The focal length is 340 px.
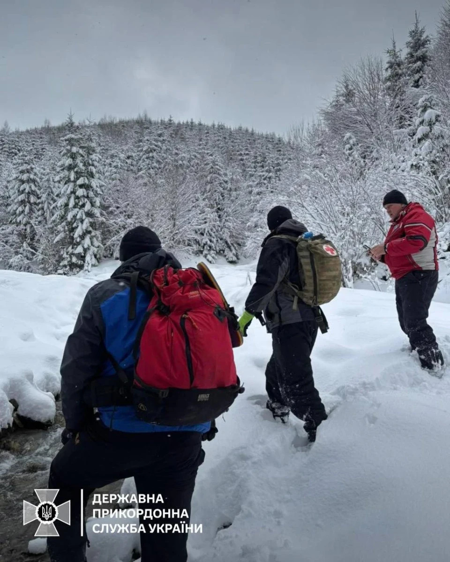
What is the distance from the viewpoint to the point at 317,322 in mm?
2896

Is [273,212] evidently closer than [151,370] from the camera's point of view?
No

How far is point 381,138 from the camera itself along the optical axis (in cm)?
1666

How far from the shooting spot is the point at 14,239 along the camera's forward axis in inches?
1114

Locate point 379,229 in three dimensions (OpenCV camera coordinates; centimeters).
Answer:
(534, -178, 1178)

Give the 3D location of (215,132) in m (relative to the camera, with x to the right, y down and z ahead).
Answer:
(-1.40, -22.74, 52.25)

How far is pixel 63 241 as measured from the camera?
1001 inches

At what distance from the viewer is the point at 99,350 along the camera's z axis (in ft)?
5.24

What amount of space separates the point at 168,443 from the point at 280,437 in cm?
159

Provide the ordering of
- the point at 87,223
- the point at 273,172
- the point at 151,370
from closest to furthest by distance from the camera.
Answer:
the point at 151,370 < the point at 87,223 < the point at 273,172

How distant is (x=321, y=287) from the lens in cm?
274

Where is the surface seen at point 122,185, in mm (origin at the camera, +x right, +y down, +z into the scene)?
(-8972, -8356, 29953)

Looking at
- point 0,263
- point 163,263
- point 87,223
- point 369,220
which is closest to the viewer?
point 163,263

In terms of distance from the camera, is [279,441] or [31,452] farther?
[31,452]

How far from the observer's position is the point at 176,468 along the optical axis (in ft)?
5.24

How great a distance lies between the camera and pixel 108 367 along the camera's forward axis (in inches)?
63.8

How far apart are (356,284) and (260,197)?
13.3 m

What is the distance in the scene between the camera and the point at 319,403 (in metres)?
2.75

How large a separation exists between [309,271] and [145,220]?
26638 millimetres

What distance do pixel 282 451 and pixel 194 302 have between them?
1.79 metres

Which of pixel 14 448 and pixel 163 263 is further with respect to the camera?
pixel 14 448

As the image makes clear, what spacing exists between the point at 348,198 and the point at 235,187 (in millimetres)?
25879

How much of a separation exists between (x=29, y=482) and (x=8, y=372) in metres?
1.49
